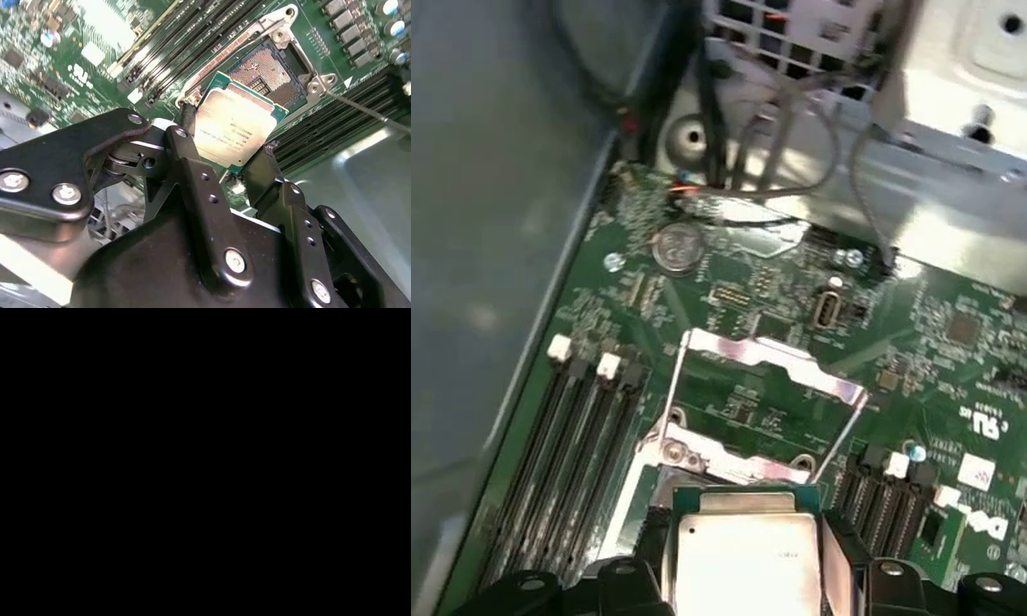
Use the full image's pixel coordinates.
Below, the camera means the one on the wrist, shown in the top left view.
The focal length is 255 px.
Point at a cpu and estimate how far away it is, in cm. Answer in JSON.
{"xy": [232, 118], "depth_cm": 13.8}
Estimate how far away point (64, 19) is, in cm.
16.2
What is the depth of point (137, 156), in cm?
10.2
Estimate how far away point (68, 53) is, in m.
0.17
